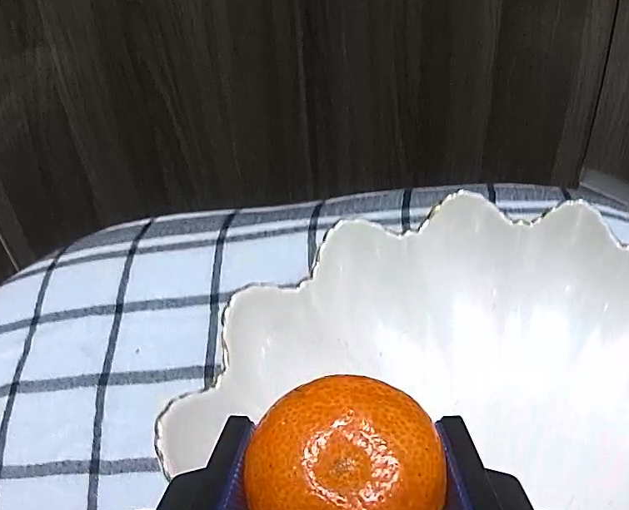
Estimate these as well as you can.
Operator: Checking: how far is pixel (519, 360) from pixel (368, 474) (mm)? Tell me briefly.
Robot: Around 186 millimeters.
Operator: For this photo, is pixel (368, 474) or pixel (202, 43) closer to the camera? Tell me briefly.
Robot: Closer: pixel (368, 474)
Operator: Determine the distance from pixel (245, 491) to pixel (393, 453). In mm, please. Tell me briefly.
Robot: Around 32 millimeters.
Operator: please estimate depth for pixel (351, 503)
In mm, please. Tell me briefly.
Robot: Approximately 85 millimeters.
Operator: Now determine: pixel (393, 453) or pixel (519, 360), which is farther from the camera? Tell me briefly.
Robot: Pixel (519, 360) is the farther one.
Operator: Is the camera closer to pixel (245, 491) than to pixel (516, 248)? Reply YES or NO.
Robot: YES
